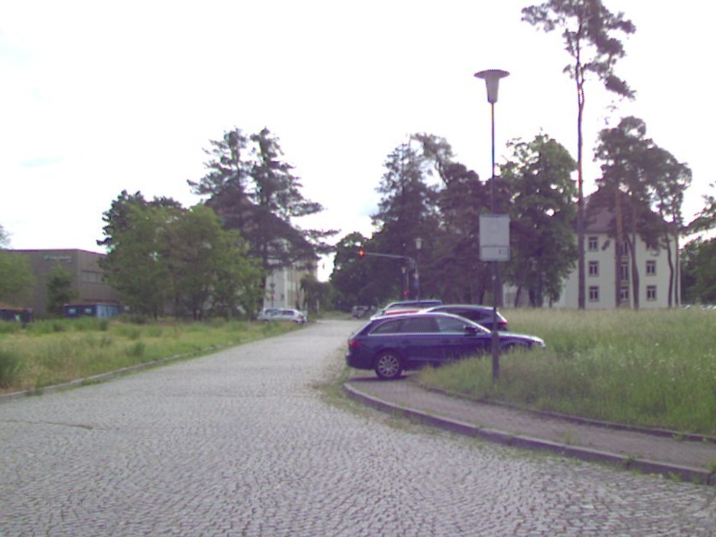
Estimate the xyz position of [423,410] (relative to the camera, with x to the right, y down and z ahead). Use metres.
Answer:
(1.08, 2.19, 14.03)

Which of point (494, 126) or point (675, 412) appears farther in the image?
point (494, 126)

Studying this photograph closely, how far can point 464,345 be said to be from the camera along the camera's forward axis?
1953cm

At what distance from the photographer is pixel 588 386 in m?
12.4

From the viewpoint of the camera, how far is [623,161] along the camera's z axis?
2963 inches

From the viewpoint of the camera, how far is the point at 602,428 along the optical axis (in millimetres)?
11008

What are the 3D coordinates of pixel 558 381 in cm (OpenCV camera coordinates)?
(304, 165, 1313)

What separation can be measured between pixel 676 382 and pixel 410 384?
7696 millimetres

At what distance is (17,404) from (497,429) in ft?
33.1

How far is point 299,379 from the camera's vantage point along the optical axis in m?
21.7

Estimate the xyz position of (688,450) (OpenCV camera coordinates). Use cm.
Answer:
(364, 193, 946)

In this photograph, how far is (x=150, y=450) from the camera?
10.4 meters

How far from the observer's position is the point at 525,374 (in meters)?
14.3

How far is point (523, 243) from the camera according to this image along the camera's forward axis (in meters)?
77.0

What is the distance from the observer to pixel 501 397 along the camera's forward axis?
13.7 meters

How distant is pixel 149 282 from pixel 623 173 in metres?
40.5

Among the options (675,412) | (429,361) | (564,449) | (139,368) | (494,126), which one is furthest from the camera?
(139,368)

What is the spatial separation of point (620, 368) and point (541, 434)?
2425 mm

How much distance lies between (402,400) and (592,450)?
6103 mm

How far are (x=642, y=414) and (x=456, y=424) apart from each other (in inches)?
99.5

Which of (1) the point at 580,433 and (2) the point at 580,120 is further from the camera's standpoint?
(2) the point at 580,120

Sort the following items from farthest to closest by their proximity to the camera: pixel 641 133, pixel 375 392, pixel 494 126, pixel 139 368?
1. pixel 641 133
2. pixel 139 368
3. pixel 375 392
4. pixel 494 126

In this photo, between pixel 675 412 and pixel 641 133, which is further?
pixel 641 133
